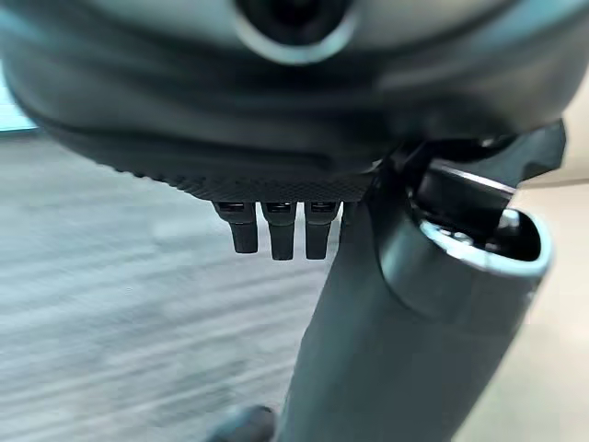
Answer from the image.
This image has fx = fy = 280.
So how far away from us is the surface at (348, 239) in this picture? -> 7.8 centimeters
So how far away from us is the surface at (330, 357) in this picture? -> 8.2 centimeters
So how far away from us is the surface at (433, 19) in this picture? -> 4.5 centimeters
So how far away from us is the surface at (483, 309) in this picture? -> 5.7 centimeters
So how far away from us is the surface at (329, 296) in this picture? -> 8.3 centimeters
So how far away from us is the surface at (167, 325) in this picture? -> 61.8 centimeters
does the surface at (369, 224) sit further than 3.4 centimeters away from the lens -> yes
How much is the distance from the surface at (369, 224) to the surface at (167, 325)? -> 67.1 centimeters
